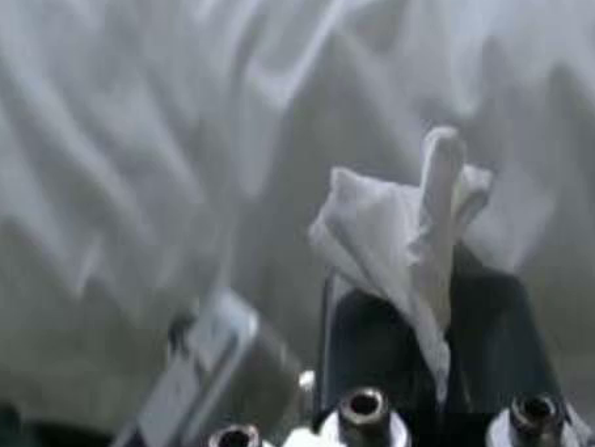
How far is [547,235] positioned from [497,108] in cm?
5.2

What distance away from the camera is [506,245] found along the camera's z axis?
1.004 feet

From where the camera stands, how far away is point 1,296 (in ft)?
1.301

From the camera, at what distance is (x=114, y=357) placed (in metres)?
0.386

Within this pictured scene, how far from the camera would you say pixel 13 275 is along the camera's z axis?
387 mm

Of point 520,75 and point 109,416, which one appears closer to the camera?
point 520,75

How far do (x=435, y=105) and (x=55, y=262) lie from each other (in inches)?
8.73

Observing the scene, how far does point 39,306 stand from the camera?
1.277 ft

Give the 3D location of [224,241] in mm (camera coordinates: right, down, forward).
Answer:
(-38, 8, 345)

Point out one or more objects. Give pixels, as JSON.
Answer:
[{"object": "crumpled white tissue scrap", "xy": [410, 231]}]

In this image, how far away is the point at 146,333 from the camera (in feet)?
1.225

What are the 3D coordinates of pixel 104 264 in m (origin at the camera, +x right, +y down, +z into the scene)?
(-0.106, 0.017, 0.364)

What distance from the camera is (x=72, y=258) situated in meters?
0.369

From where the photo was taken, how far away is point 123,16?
0.354m

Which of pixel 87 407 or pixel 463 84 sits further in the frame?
pixel 87 407

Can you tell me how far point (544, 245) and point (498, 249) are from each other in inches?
0.87

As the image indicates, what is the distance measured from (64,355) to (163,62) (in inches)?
5.96
